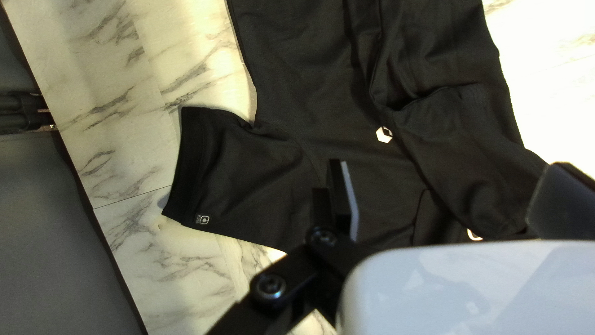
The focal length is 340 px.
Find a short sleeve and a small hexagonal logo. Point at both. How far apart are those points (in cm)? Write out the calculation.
Short sleeve: at (247, 180), depth ≈ 44.3 cm
Small hexagonal logo: at (385, 135), depth ≈ 41.8 cm
Gap in the image plane ≈ 18.4 cm
Depth gap = 44.3 − 41.8 = 2.5 cm
Total distance = √(gap in the image plane² + depth gap²) = √(18.4² + 2.5²) = 18.6 cm
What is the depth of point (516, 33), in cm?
38.4
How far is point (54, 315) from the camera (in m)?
0.396
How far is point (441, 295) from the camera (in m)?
0.066
